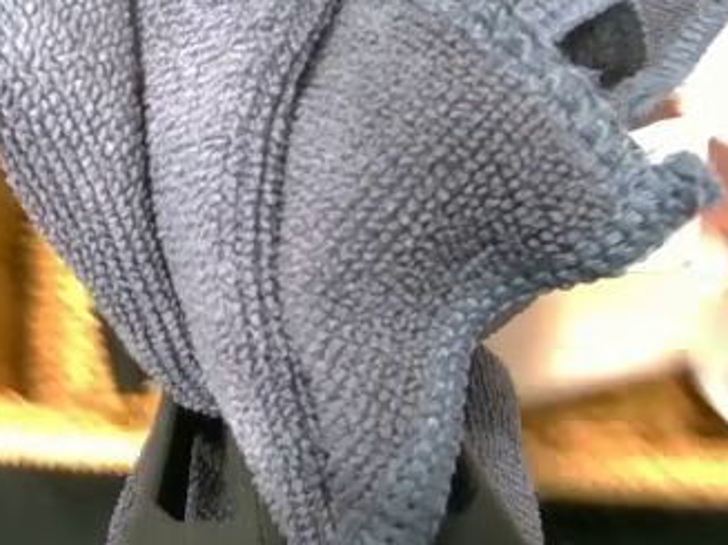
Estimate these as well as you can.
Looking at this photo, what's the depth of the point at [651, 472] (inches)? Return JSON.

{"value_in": 6.9}

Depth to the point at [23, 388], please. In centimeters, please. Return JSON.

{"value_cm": 21.0}

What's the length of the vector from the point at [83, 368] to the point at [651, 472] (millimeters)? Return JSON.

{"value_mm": 160}

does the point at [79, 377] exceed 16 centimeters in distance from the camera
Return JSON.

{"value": true}

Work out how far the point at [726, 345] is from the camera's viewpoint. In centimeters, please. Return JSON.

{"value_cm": 20.5}

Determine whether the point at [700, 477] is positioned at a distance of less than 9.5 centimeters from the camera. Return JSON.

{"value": false}

